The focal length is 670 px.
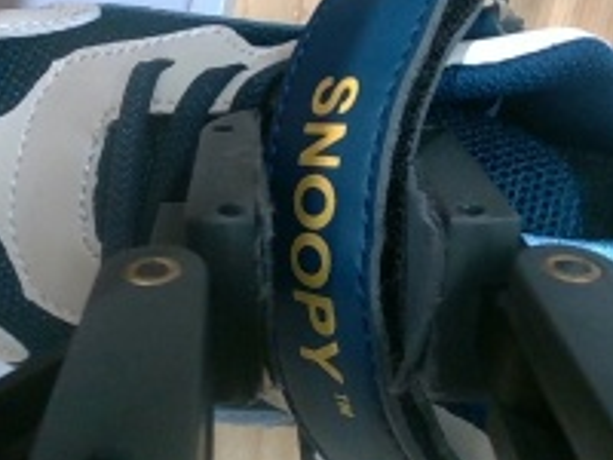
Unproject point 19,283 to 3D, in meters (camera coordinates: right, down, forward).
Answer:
(-0.057, 0.011, 0.131)

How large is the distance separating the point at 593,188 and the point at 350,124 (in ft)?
0.151

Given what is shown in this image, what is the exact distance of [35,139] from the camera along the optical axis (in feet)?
0.420

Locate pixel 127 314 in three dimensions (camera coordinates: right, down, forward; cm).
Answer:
(-1.9, 0.9, 6.9)

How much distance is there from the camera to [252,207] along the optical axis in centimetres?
8.2

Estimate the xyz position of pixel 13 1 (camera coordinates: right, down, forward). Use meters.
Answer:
(-0.084, -0.065, 0.182)

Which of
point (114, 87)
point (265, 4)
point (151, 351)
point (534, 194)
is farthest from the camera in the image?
point (265, 4)

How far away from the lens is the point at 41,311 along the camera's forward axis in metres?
0.134

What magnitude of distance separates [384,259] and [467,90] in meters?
0.030

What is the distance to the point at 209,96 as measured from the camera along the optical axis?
0.119 m

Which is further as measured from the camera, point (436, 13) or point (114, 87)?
point (114, 87)

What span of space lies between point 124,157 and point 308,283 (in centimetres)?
4.9

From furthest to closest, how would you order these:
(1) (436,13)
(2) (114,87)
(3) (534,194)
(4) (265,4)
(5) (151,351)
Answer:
1. (4) (265,4)
2. (2) (114,87)
3. (3) (534,194)
4. (1) (436,13)
5. (5) (151,351)

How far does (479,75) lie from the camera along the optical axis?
3.75 inches

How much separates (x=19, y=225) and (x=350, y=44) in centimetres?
7.8

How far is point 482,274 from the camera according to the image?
0.084m

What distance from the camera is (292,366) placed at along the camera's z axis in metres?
0.091

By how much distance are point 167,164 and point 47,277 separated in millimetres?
38

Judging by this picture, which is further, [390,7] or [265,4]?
[265,4]

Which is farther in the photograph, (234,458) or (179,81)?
(234,458)

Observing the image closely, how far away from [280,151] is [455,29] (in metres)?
0.030

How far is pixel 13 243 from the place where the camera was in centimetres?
12.9

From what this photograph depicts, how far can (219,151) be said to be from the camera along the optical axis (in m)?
0.096
